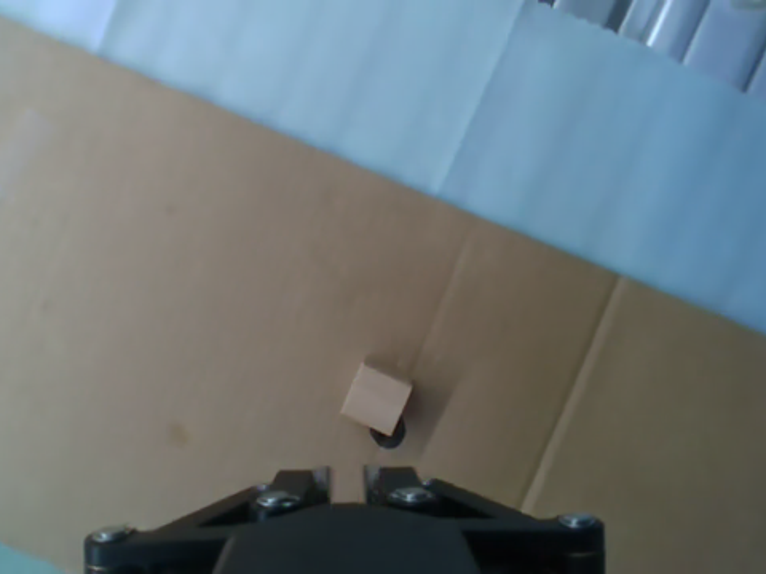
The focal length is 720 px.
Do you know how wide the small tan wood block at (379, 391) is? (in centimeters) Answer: The small tan wood block at (379, 391): about 3.0 cm.
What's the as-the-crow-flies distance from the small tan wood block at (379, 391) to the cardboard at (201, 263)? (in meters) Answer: 0.127 m
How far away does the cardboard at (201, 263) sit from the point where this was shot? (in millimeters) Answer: I'd say 418 mm.
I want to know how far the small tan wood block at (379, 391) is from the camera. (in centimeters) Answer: 38.6 cm, roughly.
